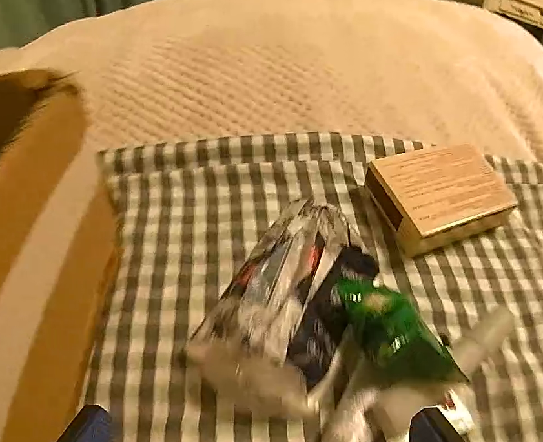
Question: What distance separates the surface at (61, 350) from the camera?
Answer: 159 mm from the camera.

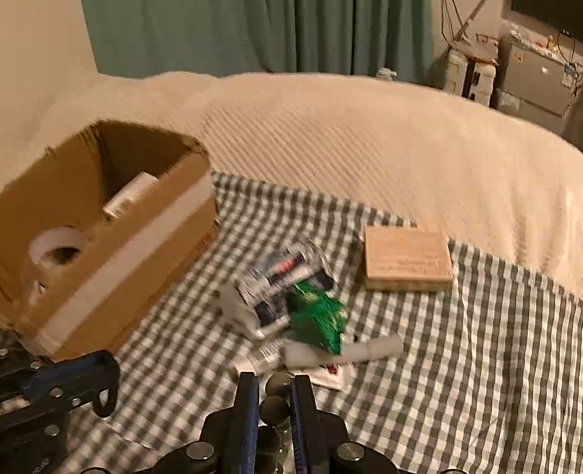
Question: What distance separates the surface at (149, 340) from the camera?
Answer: 347 mm from the camera.

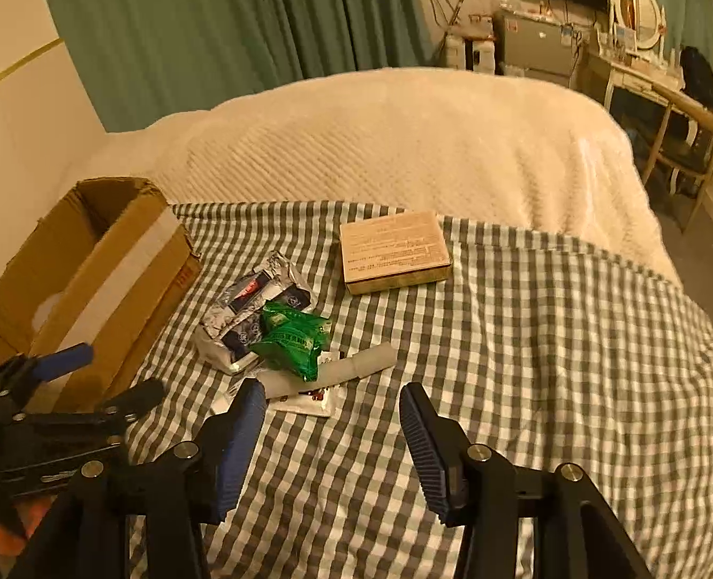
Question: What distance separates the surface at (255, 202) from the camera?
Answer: 435 mm from the camera.

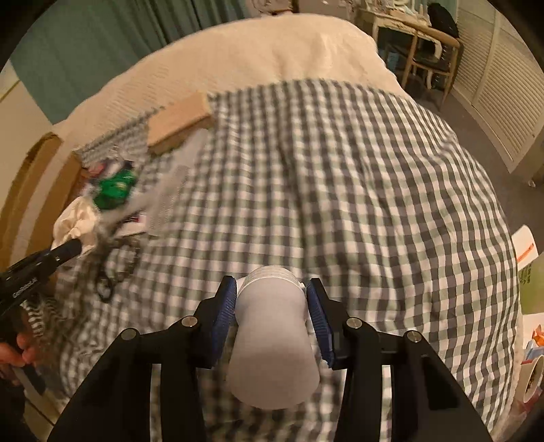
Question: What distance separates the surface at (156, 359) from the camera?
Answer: 61 mm from the camera.

